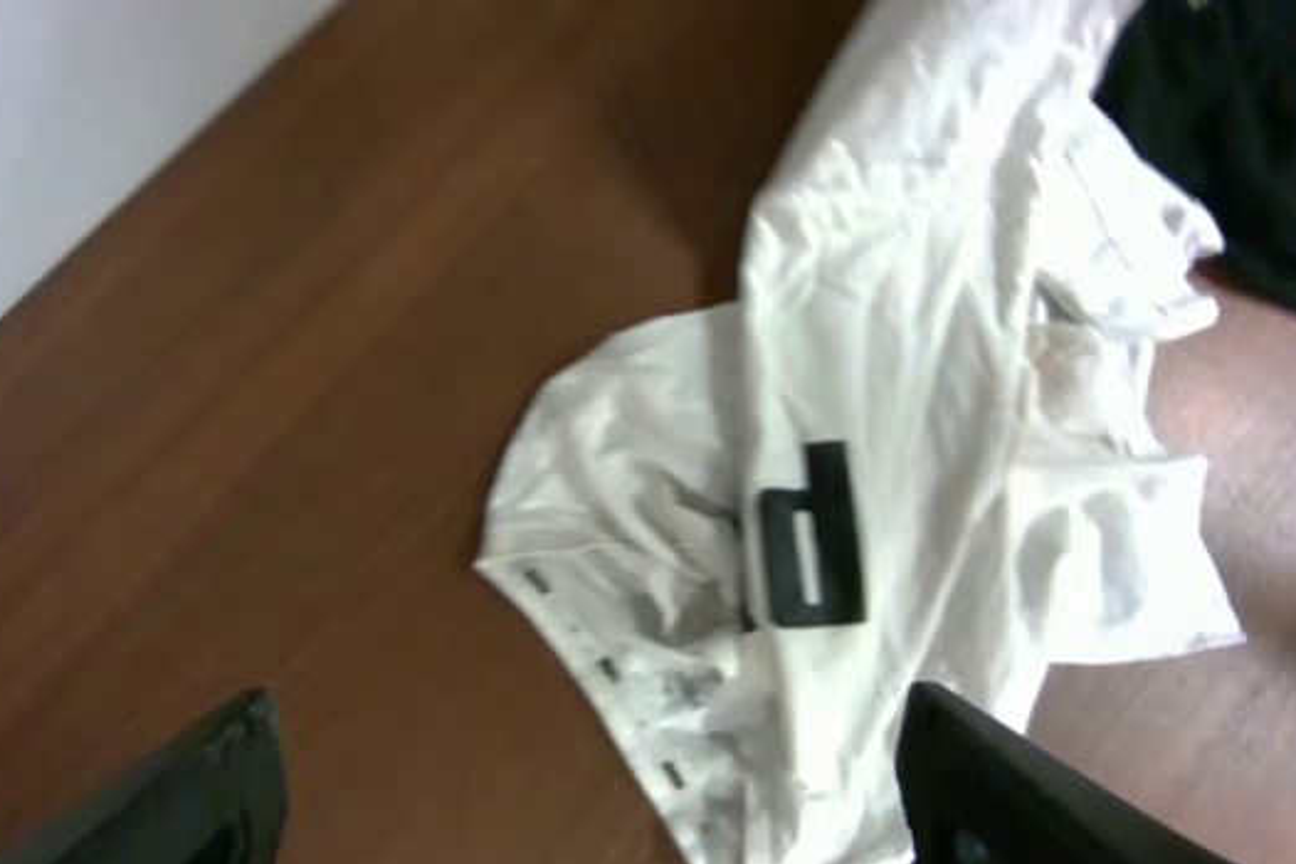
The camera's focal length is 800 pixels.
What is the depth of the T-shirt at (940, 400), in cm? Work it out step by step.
Real size ≈ 39.9 cm
Endpoints: (564, 660), (1208, 217)
Size in the image = √((1208 − 564)² + (660 − 217)²) = 782 px
Depth = focal length × real size / size in the image = 800 × 39.9 / 782 = 40.8 cm
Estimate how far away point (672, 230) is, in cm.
42.8
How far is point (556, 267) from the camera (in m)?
0.422
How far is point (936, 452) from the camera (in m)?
0.394
